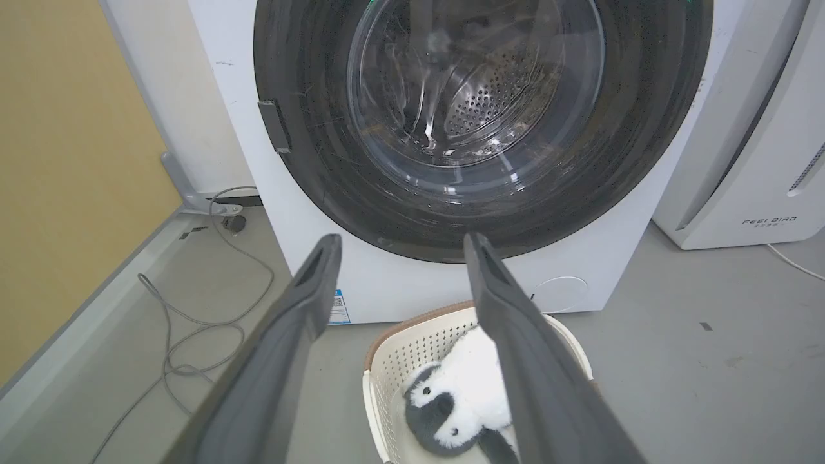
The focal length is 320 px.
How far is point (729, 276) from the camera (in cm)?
71.9
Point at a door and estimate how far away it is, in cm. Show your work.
Location: (323, 181)
Edges: (267, 131), (676, 131)
Size in the image = 676 − 267 = 409 px
True size ≈ 48.7 cm
Distance from the camera = focal length × true size ÷ size in the image = 320 × 48.7 ÷ 409 = 38.1 cm
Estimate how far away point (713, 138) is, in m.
0.662
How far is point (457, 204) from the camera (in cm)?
47.1
